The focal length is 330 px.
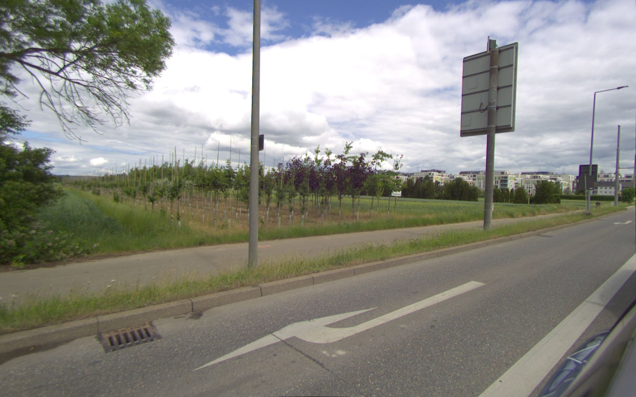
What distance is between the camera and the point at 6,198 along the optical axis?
7842 mm

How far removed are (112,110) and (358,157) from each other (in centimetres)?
1720

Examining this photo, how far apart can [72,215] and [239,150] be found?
9670 millimetres

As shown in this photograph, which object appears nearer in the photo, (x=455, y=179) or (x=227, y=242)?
(x=227, y=242)

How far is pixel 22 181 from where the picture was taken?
870 cm

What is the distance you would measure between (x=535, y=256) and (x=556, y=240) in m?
4.08

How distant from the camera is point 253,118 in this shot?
6313mm

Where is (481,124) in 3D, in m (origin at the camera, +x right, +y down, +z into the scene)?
(7.28, -2.93, 14.26)

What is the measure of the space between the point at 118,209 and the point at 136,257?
11.1 metres

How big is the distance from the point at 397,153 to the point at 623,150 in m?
40.1

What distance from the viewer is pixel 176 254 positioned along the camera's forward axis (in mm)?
9644

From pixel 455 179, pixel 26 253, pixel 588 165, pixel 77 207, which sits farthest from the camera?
pixel 455 179

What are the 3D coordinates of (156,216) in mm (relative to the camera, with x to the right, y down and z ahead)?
(-7354, 967, 15399)

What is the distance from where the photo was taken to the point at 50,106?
27.7 ft

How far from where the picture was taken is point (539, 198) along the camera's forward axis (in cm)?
6130

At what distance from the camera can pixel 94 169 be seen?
139 feet

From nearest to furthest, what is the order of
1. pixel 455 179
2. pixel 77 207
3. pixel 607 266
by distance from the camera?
pixel 607 266, pixel 77 207, pixel 455 179

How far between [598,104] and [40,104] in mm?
36486

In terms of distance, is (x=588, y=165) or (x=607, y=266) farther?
(x=588, y=165)

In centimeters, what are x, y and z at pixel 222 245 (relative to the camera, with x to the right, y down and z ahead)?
(-323, 174, 1157)

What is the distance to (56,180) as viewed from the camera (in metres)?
9.49

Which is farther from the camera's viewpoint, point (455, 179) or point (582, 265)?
point (455, 179)

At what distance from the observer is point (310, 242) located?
12.7m
